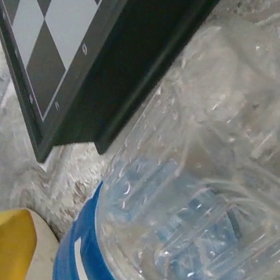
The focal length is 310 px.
[request] how far to the flat black-and-white chessboard at (56, 5) from gripper tips in each direction
Use a full sentence.
[reply] Measured from the fingertips in the gripper frame, the flat black-and-white chessboard at (56, 5) lies 6.7 cm left, 5.2 cm up and 9.8 cm forward.
